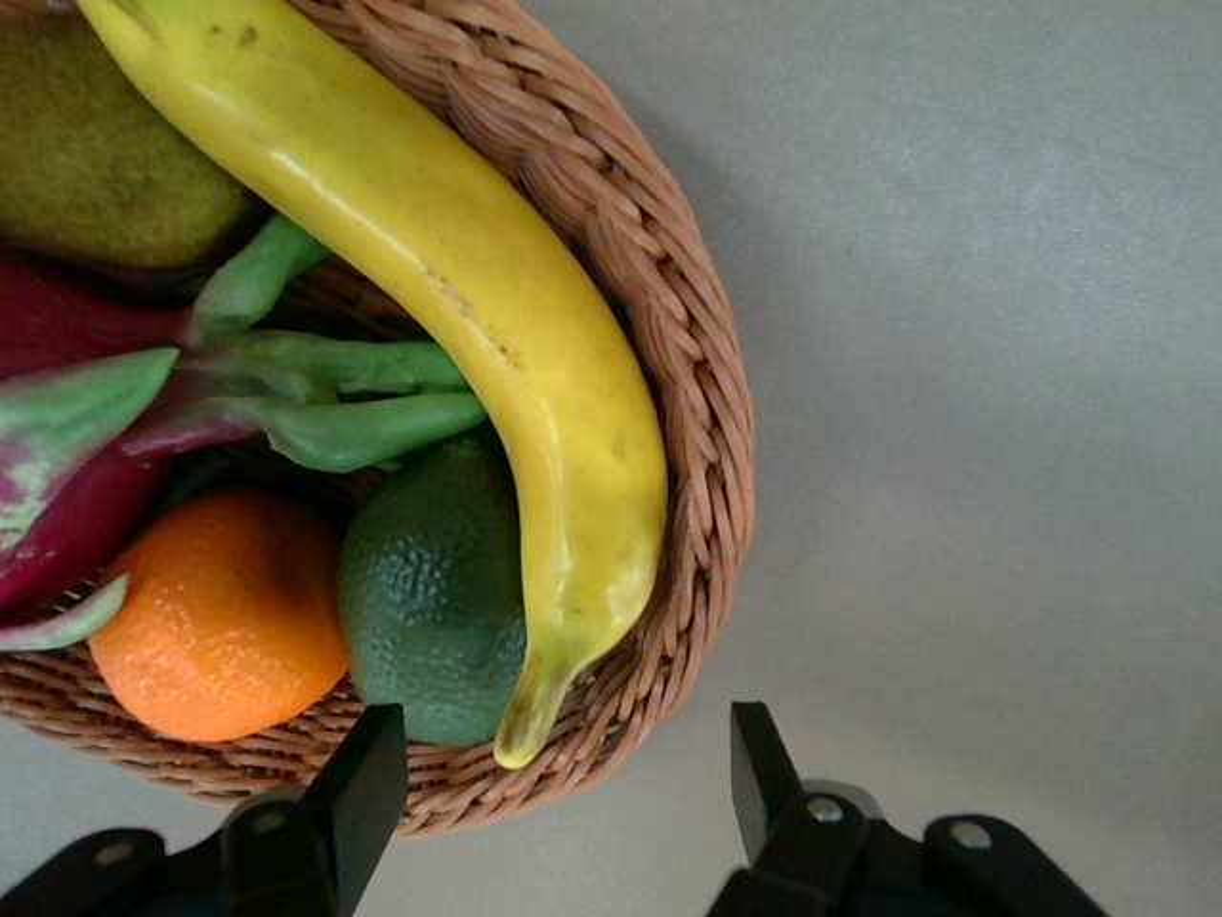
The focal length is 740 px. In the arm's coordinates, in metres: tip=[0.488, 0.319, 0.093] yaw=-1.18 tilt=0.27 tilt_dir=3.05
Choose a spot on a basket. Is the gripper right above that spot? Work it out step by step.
Basket: at (472, 58)
Spot straight below the gripper: (567, 730)
Error right in the picture ≈ -0.020 m
Error up in the picture ≈ 0.138 m
Picture right, in the arm's axes = (cos(yaw), sin(yaw)) = (cos(-1.18), sin(-1.18)) = (0.381, -0.925)
Picture up, in the arm's axes = (-sin(yaw), cos(yaw)) = (0.925, 0.381)
Move = error right · picture right + error up · picture up = -0.020 · (0.381, -0.925) + 0.138 · (0.925, 0.381) = (0.120, 0.071) m
Goal = tip + move = (0.488, 0.319) + (0.120, 0.071) = (0.608, 0.390) m
Length of the move = √(0.120² + 0.071²) = 0.139 m
Lined up (within 0.02 m)? 0.139 ≥ 0.02, so no
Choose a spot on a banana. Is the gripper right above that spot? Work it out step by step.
Banana: at (294, 115)
Spot straight below the gripper: (567, 730)
Error right in the picture ≈ -0.059 m
Error up in the picture ≈ 0.128 m
Picture right, in the arm's axes = (cos(yaw), sin(yaw)) = (cos(-1.18), sin(-1.18)) = (0.381, -0.925)
Picture up, in the arm's axes = (-sin(yaw), cos(yaw)) = (0.925, 0.381)
Move = error right · picture right + error up · picture up = -0.059 · (0.381, -0.925) + 0.128 · (0.925, 0.381) = (0.096, 0.103) m
Goal = tip + move = (0.488, 0.319) + (0.096, 0.103) = (0.584, 0.422) m
Length of the move = √(0.096² + 0.103²) = 0.141 m
Lined up (within 0.02 m)? 0.141 ≥ 0.02, so no
